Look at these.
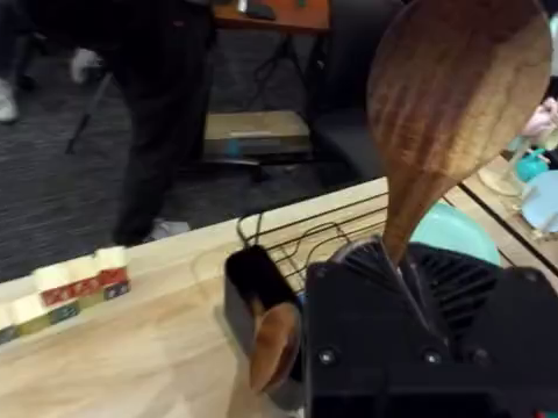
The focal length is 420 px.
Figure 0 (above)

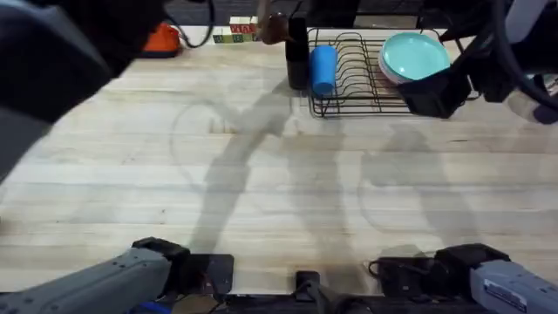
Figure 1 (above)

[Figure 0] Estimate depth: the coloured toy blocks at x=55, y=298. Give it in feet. 1.5 feet.
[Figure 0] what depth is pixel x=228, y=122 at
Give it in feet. 6.7 feet.
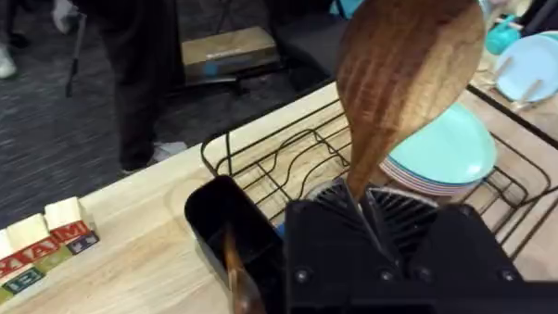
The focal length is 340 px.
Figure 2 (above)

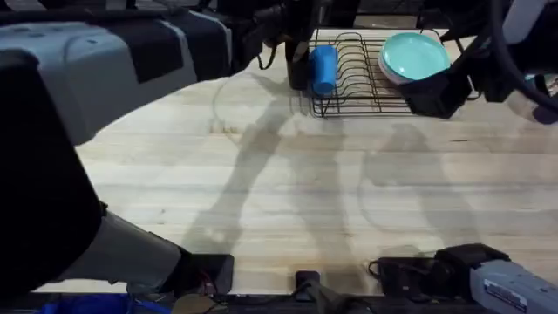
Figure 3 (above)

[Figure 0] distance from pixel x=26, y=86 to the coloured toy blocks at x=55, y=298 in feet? 6.7 feet.
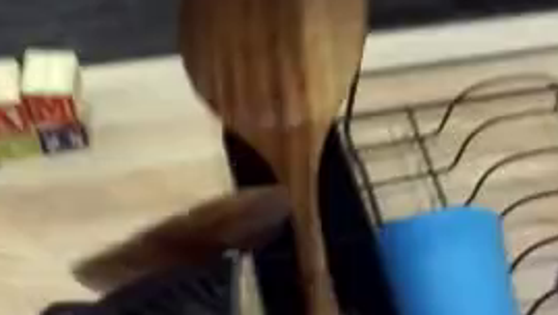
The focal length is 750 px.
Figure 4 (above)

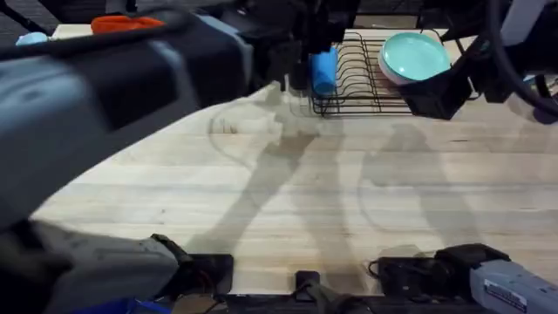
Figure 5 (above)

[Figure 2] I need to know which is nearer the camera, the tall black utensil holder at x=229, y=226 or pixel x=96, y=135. The tall black utensil holder at x=229, y=226.
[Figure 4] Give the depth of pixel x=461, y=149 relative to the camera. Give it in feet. 1.6 feet.
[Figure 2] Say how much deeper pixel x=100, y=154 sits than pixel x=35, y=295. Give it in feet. 3.7 feet.
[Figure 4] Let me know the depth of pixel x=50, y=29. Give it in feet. 5.5 feet.
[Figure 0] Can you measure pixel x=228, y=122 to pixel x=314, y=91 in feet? 1.9 feet.
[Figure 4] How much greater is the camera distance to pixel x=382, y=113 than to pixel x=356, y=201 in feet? 0.6 feet.
